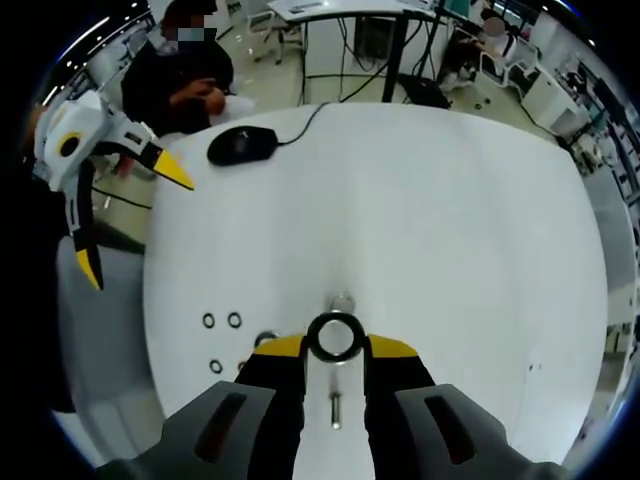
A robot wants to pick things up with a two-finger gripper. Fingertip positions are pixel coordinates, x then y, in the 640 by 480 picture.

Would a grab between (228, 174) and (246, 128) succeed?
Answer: Yes

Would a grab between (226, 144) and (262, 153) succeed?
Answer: No

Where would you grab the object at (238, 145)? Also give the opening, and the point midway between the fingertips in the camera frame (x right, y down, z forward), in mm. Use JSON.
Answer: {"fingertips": [[253, 170], [269, 124]], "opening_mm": 89, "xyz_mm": [-92, -138, 266]}

